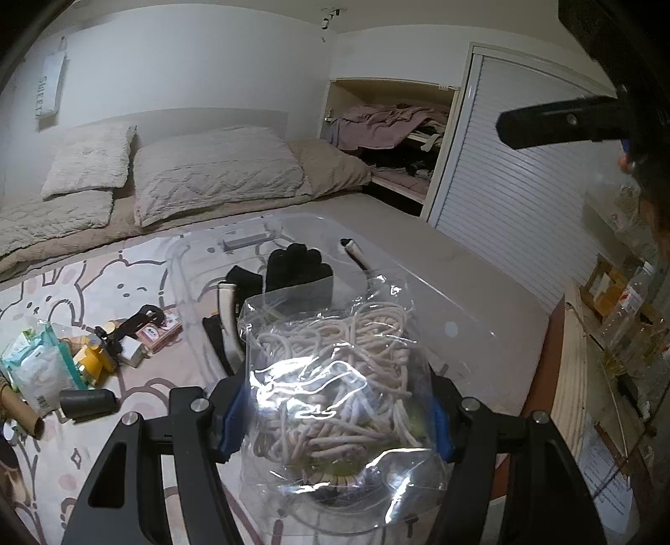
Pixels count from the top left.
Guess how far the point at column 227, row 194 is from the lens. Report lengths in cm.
82.4 cm
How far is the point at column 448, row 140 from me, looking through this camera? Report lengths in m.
0.810 m
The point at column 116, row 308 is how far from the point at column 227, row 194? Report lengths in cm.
56.5 cm
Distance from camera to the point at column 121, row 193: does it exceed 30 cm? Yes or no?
yes
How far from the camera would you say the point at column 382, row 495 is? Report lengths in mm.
66 mm
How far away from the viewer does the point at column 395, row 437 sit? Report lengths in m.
0.078 m
